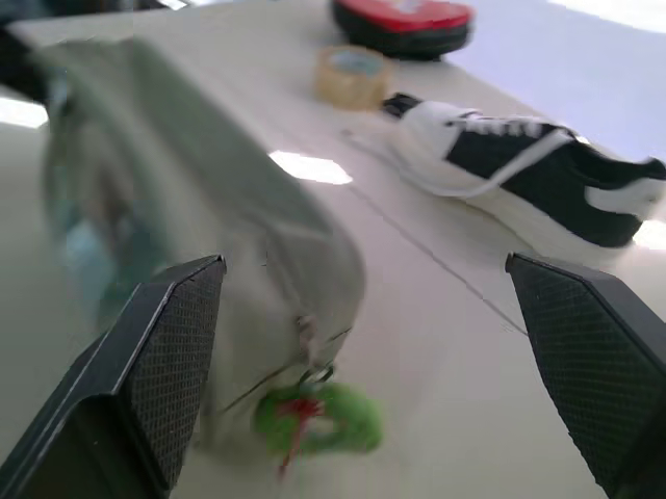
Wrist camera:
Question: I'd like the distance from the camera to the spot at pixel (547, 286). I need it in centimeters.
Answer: It's 8.5 centimeters away.

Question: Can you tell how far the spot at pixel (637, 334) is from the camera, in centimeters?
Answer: That's 6.1 centimeters.

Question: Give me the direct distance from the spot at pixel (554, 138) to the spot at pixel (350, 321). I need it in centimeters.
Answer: ~29.7 centimeters

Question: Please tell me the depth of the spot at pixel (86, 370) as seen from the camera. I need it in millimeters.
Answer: Its depth is about 59 millimeters.

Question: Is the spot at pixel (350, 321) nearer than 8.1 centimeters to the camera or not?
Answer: nope

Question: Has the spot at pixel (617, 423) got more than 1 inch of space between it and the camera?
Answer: yep

